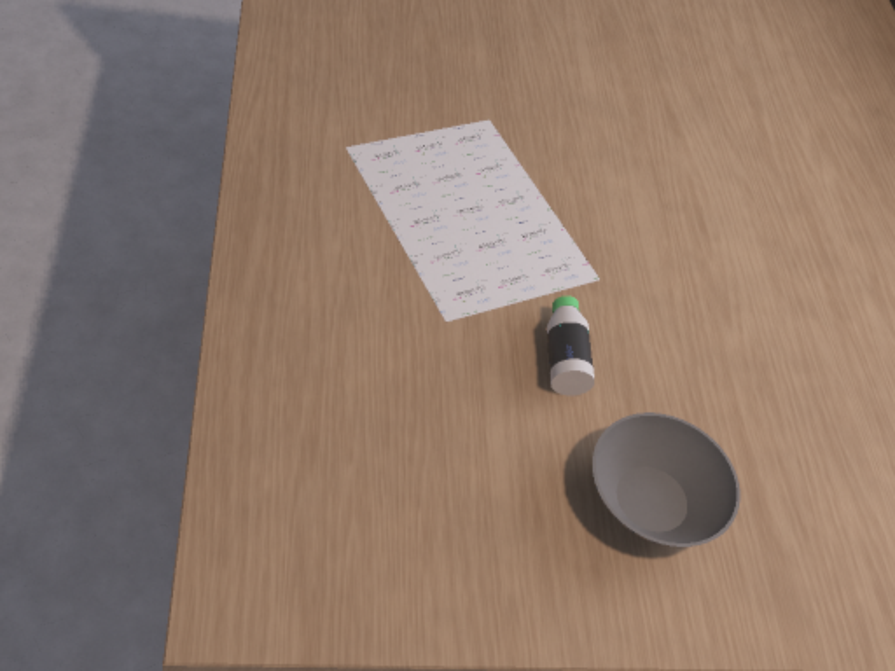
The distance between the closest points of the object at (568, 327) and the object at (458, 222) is 3.3 cm.
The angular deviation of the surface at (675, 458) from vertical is 43 degrees.
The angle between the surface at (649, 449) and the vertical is 43 degrees.
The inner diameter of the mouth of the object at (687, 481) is 14.6 cm.
